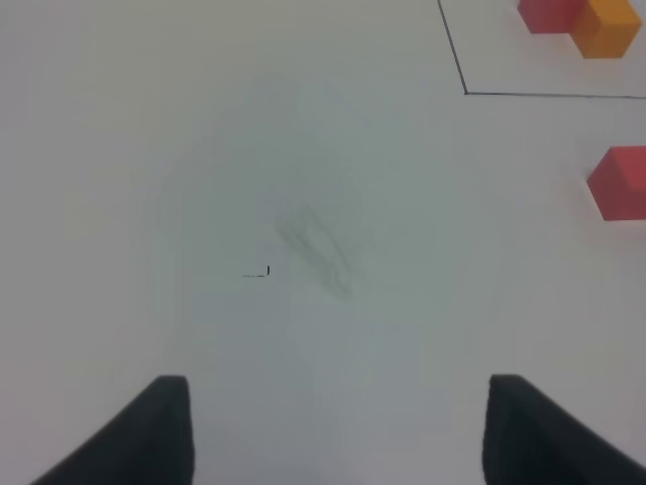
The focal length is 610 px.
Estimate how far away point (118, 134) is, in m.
0.490
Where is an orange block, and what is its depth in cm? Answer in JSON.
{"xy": [609, 24], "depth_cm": 57.3}
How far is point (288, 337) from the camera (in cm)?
39.7
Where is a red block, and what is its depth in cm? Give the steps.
Position in the image: (618, 181)
Opposite edges: (616, 147), (616, 219)
Size in the image = 219 − 147 = 72 px
Physical size ≈ 5.5 cm
Depth = focal length × physical size / size in the image = 610 × 5.5 / 72 = 46.6 cm
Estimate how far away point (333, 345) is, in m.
0.396
